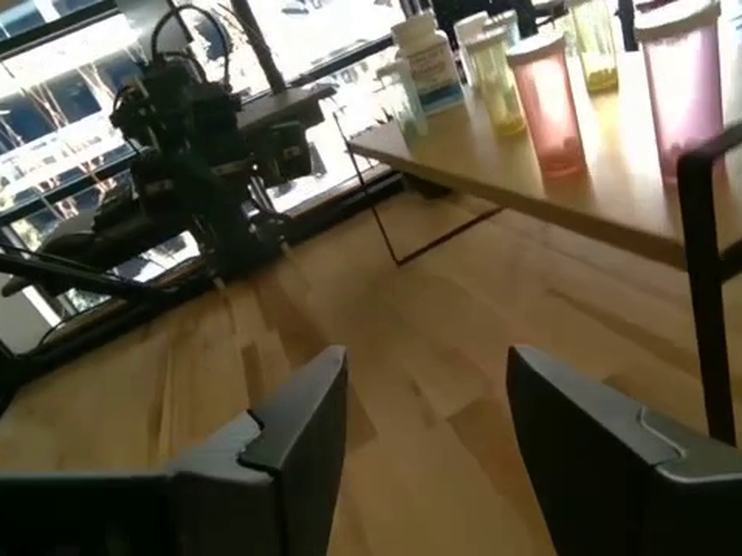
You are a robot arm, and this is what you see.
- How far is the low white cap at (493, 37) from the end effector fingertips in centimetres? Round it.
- 31 cm.
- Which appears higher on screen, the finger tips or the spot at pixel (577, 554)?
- The finger tips.
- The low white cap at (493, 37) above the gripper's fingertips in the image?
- Yes.
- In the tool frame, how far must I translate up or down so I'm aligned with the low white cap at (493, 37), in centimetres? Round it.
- Up: 9 cm.
